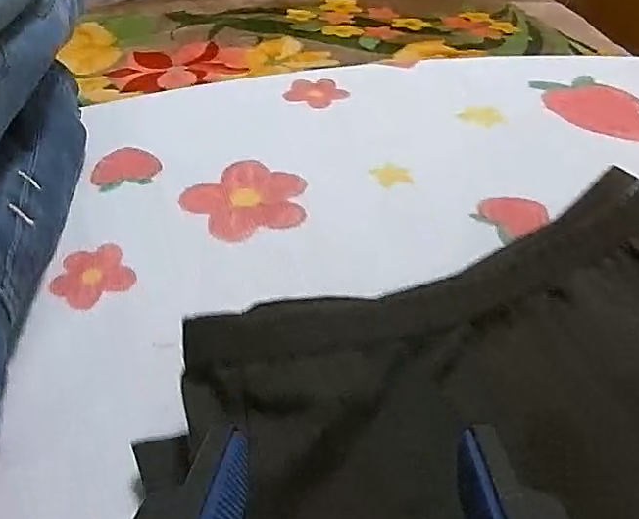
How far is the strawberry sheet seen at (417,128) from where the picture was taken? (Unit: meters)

It's 0.295 meters away.

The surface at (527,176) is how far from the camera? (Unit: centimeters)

Looks like 26.9 centimeters.

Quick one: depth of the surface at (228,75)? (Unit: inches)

36.1 inches.

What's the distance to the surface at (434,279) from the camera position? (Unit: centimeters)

Around 21.7 centimeters.

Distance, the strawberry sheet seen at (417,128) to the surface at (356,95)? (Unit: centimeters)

That's roughly 4.5 centimeters.

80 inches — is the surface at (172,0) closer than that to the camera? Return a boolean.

true

